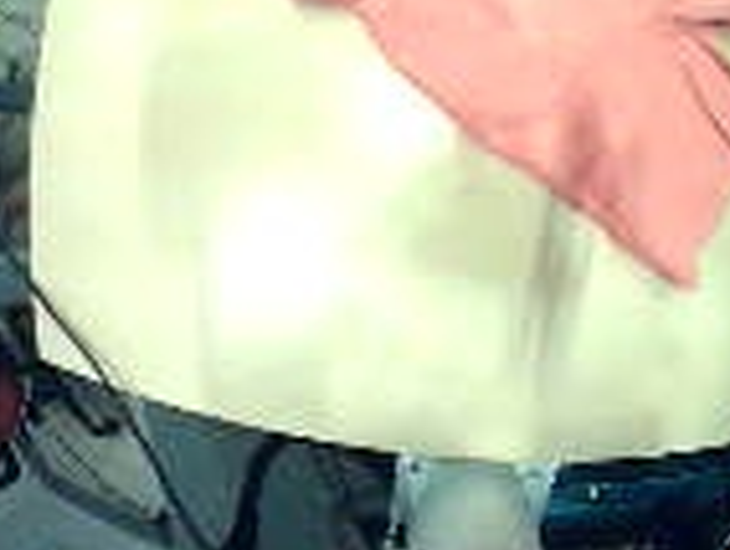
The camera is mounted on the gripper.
Find the distance between the spot at pixel x=347, y=115 and the camera. Give it in centimeters. Number only. 23
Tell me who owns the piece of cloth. I can't tell who owns the cloth from a photo.
How far does the spot at pixel x=203, y=346 sit from the table seen at x=316, y=259, in centimeters? Number only. 12
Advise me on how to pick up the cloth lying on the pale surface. Pinch a raised fold or a loose corner of the cloth and lift it slowly so it doesn't snag.
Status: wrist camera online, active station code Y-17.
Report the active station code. The active station code is Y-17.
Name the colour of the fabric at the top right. The fabric is a salmon pink.
What is the distance between the camera and the table seen at x=316, y=259, in centimeters? Number only. 26
